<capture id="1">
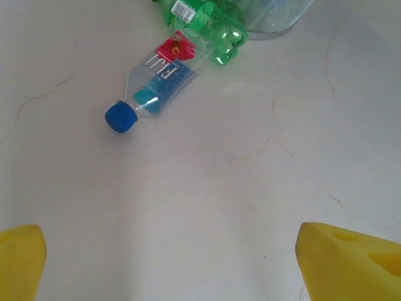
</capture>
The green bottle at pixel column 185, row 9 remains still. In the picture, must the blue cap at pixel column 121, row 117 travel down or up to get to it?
up
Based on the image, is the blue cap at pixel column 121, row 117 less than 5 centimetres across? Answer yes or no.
yes
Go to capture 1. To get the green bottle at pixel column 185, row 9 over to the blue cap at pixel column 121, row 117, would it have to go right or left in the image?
left
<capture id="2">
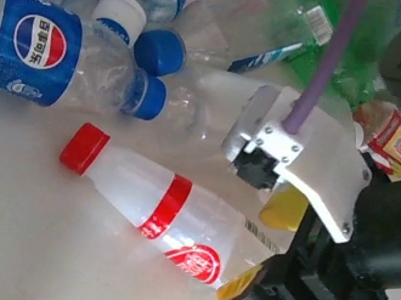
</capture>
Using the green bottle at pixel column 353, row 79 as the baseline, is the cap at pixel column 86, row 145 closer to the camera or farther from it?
closer
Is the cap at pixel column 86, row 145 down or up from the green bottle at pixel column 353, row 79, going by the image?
down
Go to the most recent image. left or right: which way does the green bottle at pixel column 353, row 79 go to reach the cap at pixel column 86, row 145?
left
